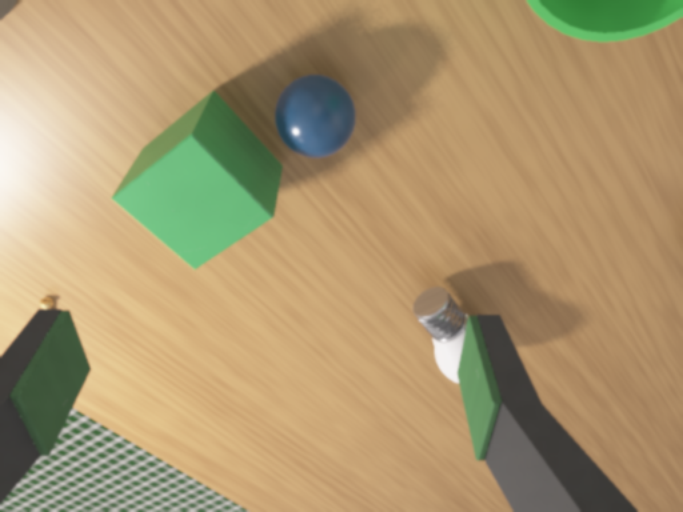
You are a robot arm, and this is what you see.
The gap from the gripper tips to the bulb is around 9.5 inches.
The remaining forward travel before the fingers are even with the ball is 6.3 inches.
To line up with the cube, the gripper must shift left.
